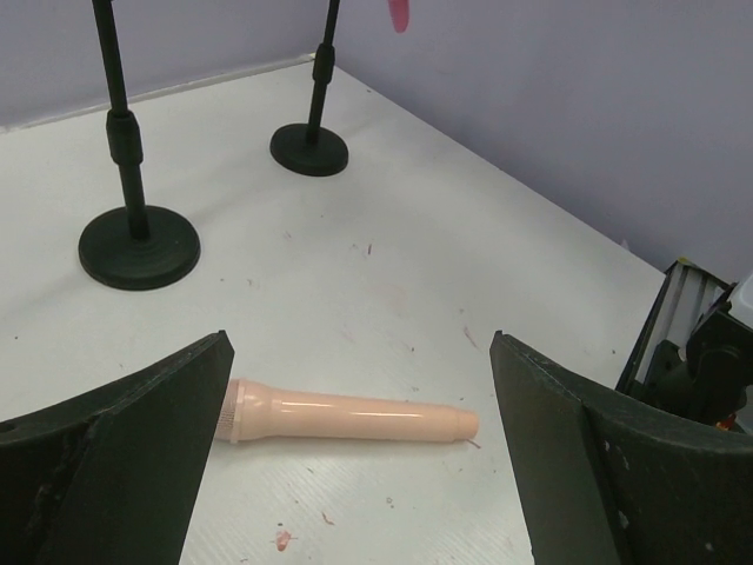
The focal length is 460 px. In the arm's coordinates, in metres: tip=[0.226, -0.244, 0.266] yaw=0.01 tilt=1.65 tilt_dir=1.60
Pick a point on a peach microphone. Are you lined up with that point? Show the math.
Peach microphone: at (257, 411)
Where the gripper would land, going straight down: (285, 556)
Offset right in the image ≈ -0.036 m
Offset up in the image ≈ 0.084 m
Image right, in the arm's axes = (cos(yaw), sin(yaw)) = (cos(0.01), sin(0.01)) = (1.000, 0.010)
Image up, in the arm's axes = (-sin(yaw), cos(yaw)) = (-0.010, 1.000)
Move = offset right × image right + offset up × image up = -0.036 × (1.000, 0.010) + 0.084 × (-0.010, 1.000) = (-0.037, 0.084) m
Goal = tip + move = (0.226, -0.244) + (-0.037, 0.084) = (0.189, -0.160) m
Distance to move = √((-0.037)² + 0.084²) = 0.092 m
Lined up (within 0.02 m)? 0.092 ≥ 0.02, so no
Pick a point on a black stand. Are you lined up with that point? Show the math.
Black stand: at (139, 246)
Where the gripper would land, going straight down: (285, 556)
Offset right in the image ≈ -0.179 m
Offset up in the image ≈ 0.250 m
Image right, in the arm's axes = (cos(yaw), sin(yaw)) = (cos(0.01), sin(0.01)) = (1.000, 0.010)
Image up, in the arm's axes = (-sin(yaw), cos(yaw)) = (-0.010, 1.000)
Move = offset right × image right + offset up × image up = -0.179 × (1.000, 0.010) + 0.250 × (-0.010, 1.000) = (-0.181, 0.248) m
Goal = tip + move = (0.226, -0.244) + (-0.181, 0.248) = (0.045, 0.004) m
Distance to move = √((-0.181)² + 0.248²) = 0.307 m
Lined up (within 0.02 m)? 0.307 ≥ 0.02, so no
